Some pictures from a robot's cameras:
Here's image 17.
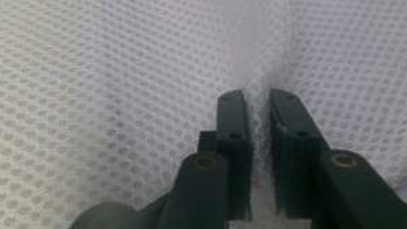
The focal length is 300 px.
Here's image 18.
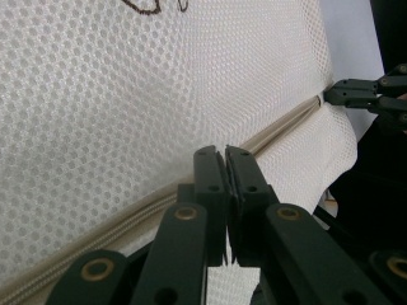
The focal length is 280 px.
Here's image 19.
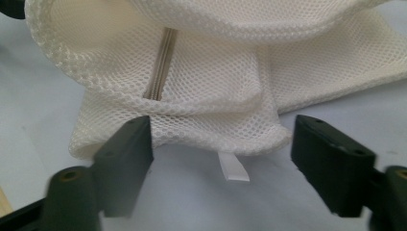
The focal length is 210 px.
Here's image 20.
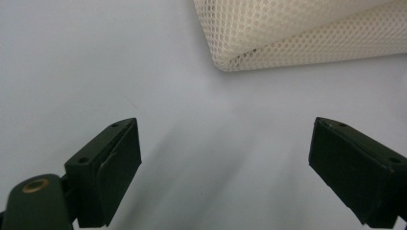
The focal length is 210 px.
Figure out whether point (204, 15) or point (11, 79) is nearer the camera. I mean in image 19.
Point (204, 15), I think.

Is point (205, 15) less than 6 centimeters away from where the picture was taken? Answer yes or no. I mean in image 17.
No.

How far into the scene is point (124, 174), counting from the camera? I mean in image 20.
I'd say 8.0 centimeters.

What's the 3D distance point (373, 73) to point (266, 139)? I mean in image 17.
Roughly 5.5 centimeters.

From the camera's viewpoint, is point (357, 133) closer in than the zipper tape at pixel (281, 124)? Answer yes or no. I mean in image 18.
No.

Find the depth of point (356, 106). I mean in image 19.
It's roughly 16.2 centimeters from the lens.

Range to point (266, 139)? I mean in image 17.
9.9 centimeters, roughly.

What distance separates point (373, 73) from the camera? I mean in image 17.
The camera is 11.3 centimeters from point (373, 73).

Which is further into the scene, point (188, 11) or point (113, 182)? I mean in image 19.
That's point (188, 11).

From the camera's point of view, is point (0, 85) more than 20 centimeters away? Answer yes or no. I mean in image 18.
No.

